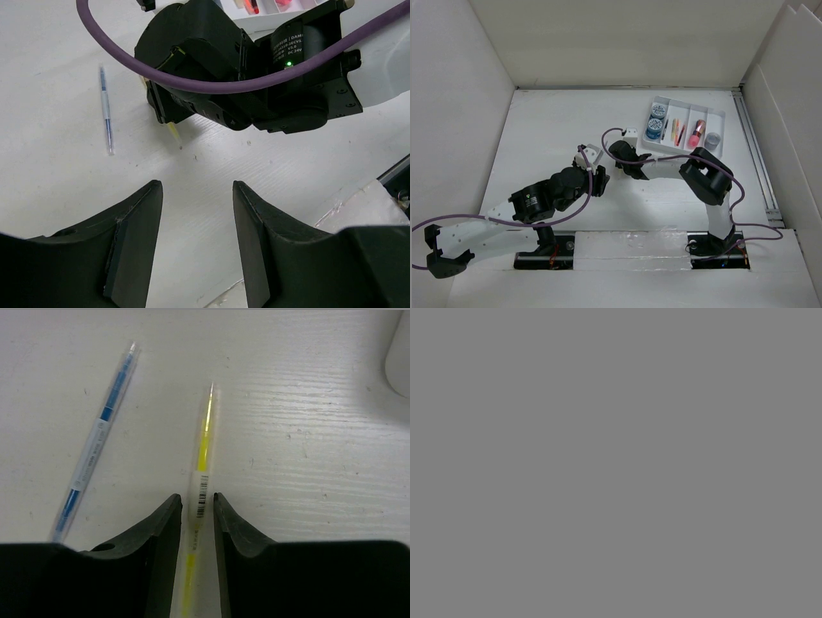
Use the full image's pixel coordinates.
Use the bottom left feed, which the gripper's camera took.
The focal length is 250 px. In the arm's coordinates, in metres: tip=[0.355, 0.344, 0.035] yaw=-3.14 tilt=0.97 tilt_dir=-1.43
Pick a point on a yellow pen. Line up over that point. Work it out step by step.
Yellow pen: pixel (203, 448)
Going straight down, the gripper lands at: (197, 498)
Error right in the picture ≈ 0.004 m
Error up in the picture ≈ 0.030 m
Picture right, in the arm's axes = (cos(yaw), sin(yaw)) = (cos(-3.14), sin(-3.14)) = (-1.000, -0.002)
Picture up, in the arm's axes = (-sin(yaw), cos(yaw)) = (0.002, -1.000)
Move = error right · picture right + error up · picture up = 0.004 · (-1.000, -0.002) + 0.030 · (0.002, -1.000) = (-0.004, -0.030) m
Target = tip + move = (0.355, 0.344) + (-0.004, -0.030) = (0.351, 0.314) m
Length of the move = √((-0.004)² + (-0.030)²) = 0.030 m
Lined up to begin with (within 0.02 m)? 0.030 ≥ 0.02, so no
